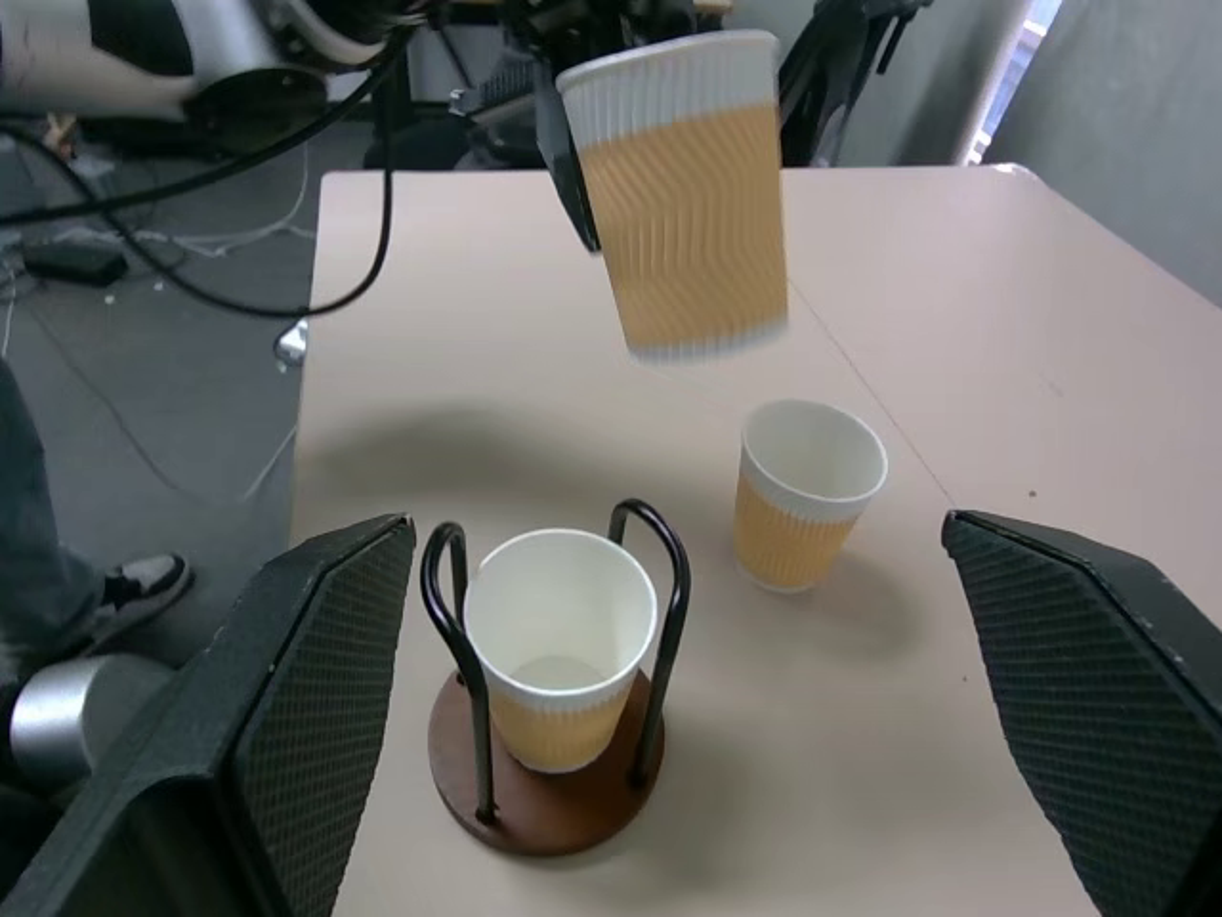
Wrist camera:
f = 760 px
Q1. Estimate the camera's range to the paper cup @ (673, 119). No need to be exact. Reply in plain English.
A1. From the look of it, the paper cup @ (673, 119) is 215 millimeters from the camera.

Q2. How long is the paper cup @ (673, 119) in reality? No need to be exact. Reply in plain English.
A2. Tip to tip, the paper cup @ (673, 119) measures about 91 millimeters.

Q3. Let's figure out how wide the paper cup @ (673, 119) is. No need to be exact. Reply in plain English.
A3. The real-world width of the paper cup @ (673, 119) is close to 59 millimeters.

